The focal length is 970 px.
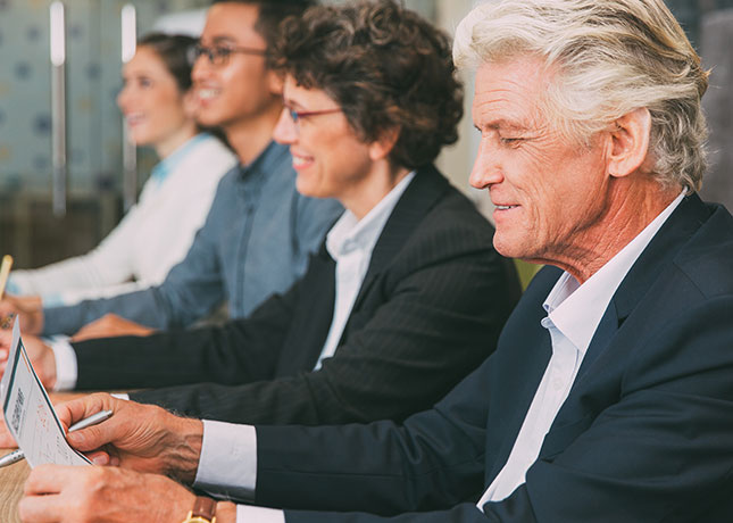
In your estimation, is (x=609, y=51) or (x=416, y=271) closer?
(x=609, y=51)

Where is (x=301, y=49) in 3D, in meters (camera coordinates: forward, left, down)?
(1.98, 0.13, -0.43)

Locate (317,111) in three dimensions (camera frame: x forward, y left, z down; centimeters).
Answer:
(199, 10, -31)

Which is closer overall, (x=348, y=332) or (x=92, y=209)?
(x=348, y=332)

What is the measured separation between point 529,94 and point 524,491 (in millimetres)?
455

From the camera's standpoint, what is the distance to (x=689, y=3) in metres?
3.45

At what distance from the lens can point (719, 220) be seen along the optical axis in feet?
3.64

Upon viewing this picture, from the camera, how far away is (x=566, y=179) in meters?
1.14

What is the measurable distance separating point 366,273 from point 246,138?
1126 mm

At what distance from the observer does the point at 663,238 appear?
1.10 meters

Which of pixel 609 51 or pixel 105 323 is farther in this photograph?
pixel 105 323

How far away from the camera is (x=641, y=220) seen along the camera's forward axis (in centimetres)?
115

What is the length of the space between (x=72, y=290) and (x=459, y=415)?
2.26 meters

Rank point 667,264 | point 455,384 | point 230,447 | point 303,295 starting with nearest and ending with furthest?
point 667,264, point 230,447, point 455,384, point 303,295

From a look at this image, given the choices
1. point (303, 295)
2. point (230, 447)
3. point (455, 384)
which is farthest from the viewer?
point (303, 295)

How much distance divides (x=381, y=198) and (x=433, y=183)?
0.12 meters

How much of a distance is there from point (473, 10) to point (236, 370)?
111 centimetres

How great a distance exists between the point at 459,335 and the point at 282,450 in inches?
16.8

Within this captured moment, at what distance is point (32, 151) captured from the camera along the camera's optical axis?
5.30 m

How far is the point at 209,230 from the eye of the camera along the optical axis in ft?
9.40

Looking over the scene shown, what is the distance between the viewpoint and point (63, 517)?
3.33ft

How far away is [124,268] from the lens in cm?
352

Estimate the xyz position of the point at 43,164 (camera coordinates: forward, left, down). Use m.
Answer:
(5.31, 1.78, -0.53)
